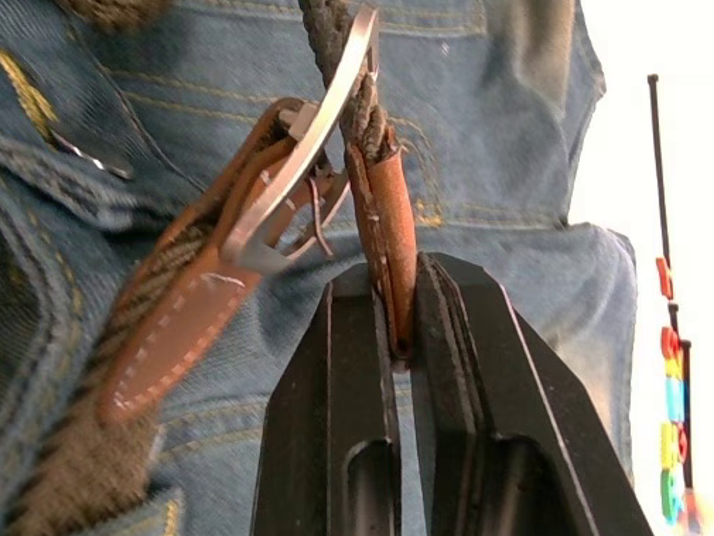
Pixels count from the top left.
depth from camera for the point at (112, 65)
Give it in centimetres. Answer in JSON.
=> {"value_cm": 12.5}
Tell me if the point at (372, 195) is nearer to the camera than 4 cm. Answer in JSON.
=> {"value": false}
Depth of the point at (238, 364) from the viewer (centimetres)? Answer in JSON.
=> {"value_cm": 14.1}
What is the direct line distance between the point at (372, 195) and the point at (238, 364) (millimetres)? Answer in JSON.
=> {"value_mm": 79}
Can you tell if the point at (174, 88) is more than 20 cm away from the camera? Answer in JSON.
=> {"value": false}
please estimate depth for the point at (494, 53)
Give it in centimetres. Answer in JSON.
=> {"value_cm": 27.0}
